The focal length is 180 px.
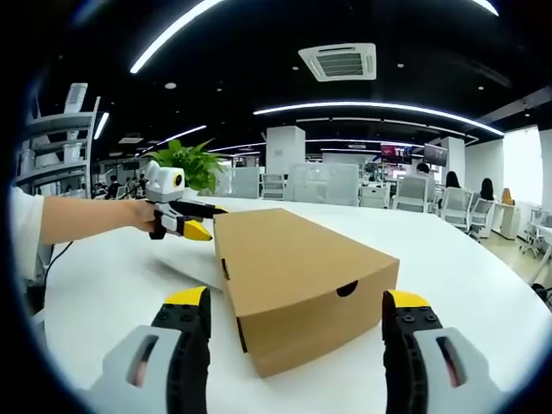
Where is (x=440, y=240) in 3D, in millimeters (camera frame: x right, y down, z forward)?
(480, 95, 420)

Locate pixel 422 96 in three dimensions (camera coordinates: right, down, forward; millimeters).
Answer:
(2569, -2195, 2243)

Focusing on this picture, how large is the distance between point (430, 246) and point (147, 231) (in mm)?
697

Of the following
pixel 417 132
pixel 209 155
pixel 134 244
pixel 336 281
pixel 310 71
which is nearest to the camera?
pixel 336 281

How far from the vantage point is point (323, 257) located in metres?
0.170

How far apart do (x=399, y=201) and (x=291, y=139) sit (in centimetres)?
381.7

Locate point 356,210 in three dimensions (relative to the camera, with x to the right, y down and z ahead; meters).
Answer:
(0.337, 0.003, 0.856)

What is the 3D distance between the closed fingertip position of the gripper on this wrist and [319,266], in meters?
0.029

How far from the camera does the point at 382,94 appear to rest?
2.643 m

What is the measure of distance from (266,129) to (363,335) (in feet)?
18.367

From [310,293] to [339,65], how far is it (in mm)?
2730

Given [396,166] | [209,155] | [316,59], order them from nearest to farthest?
1. [209,155]
2. [316,59]
3. [396,166]

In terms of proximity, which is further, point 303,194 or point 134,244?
point 303,194

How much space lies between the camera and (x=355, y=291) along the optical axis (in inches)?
5.07

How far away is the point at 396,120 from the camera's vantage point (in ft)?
13.172

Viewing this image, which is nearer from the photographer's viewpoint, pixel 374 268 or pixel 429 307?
pixel 429 307

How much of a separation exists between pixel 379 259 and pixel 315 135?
5699mm

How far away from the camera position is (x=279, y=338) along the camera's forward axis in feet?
0.344

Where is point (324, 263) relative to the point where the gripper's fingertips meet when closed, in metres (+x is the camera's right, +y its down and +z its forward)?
(0.022, -0.007, 0.030)

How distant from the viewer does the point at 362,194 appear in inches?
115.35

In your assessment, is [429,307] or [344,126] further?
[344,126]

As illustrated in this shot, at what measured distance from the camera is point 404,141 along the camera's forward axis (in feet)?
15.829

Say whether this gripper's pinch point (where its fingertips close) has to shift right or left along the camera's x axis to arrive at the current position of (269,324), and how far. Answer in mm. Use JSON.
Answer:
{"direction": "left", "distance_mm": 23}

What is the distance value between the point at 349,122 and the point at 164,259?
542.4 centimetres

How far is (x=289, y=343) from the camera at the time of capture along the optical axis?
111 millimetres

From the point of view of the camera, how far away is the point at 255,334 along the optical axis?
95 millimetres

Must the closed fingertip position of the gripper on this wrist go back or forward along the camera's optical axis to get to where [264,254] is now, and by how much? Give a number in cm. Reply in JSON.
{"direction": "forward", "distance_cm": 5.1}
